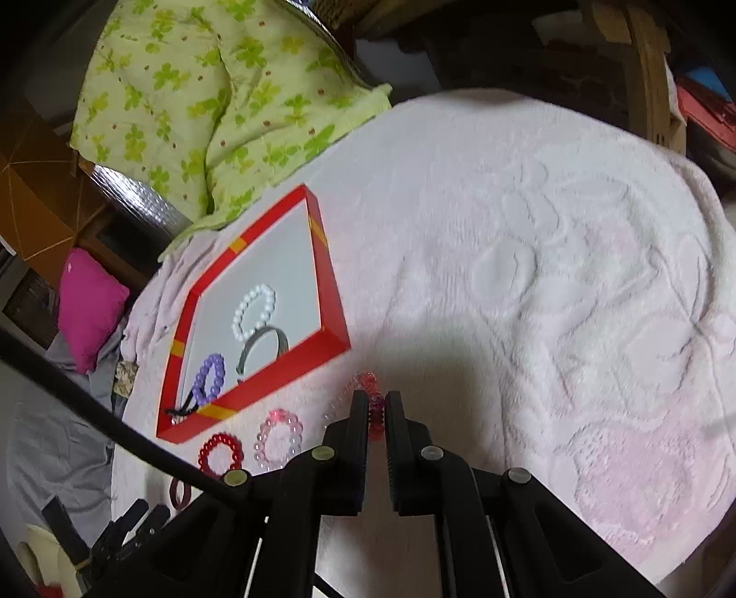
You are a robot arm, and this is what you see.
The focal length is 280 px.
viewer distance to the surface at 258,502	62 mm
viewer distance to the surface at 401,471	75 mm
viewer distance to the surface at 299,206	355 mm
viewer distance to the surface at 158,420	250 mm
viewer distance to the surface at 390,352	171 mm
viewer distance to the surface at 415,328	172 mm
